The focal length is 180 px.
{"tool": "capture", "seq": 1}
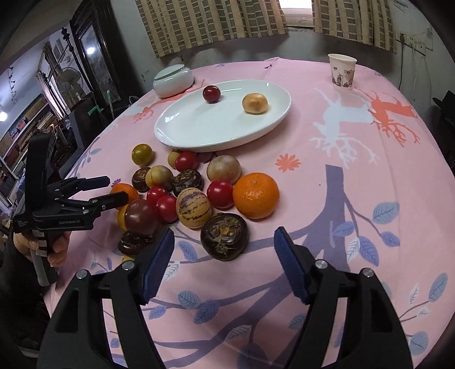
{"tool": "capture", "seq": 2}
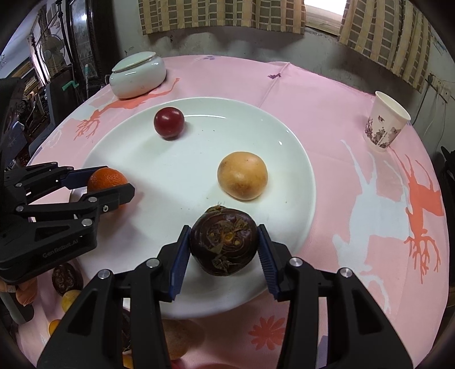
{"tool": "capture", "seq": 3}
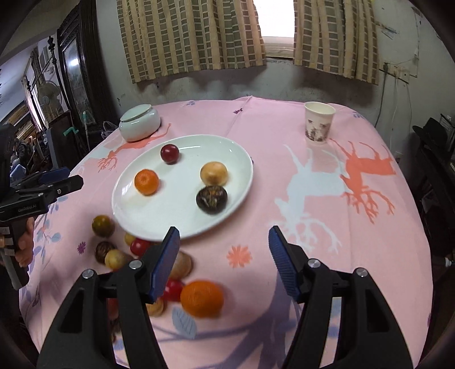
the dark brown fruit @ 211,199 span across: 4.5 centimetres
